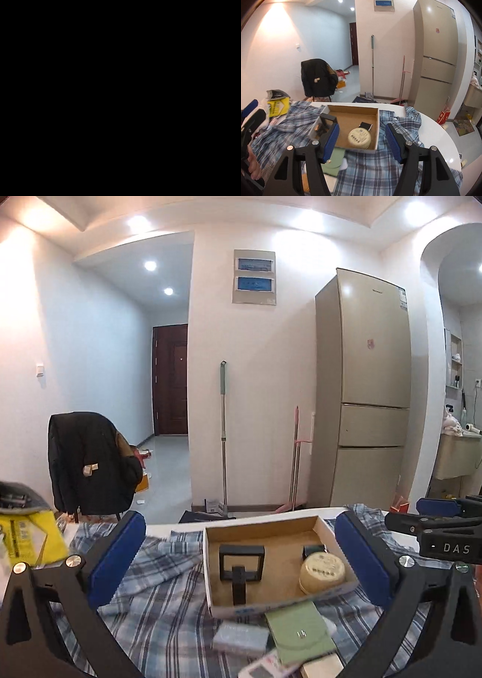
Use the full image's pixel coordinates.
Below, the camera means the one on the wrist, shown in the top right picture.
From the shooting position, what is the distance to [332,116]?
0.32 meters

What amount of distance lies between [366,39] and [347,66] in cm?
275.8

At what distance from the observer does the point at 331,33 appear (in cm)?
232.2

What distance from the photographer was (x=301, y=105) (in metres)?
0.48

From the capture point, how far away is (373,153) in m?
0.26

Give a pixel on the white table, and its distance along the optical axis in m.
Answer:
(433,135), 0.278 m

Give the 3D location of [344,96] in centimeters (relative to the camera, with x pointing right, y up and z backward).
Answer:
(-35.6, 9.5, -201.4)

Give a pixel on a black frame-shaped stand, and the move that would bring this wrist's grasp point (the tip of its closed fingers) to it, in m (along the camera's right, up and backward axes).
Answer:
[325, 126], offset (-0.137, -0.060, -0.197)

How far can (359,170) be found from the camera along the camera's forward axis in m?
0.22

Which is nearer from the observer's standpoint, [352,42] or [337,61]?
[337,61]

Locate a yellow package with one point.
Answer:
(277,106)

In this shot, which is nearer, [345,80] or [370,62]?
[370,62]

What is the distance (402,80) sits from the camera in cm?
123.0

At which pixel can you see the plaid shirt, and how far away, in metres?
[369,173], 0.206 metres

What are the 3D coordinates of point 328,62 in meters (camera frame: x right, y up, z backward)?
(-1.019, 1.183, -2.581)

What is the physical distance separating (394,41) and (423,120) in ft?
4.29

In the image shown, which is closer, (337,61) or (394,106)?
(394,106)

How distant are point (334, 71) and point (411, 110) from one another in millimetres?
1392

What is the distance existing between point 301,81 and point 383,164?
7.105 ft

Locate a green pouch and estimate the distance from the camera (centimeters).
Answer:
(336,160), 22.3 centimeters

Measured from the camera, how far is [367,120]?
380 millimetres

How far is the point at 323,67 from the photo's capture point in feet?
4.31

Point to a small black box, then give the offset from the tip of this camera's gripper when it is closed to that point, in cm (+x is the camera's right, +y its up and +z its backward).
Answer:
[365,125], offset (1.6, -5.3, -19.6)
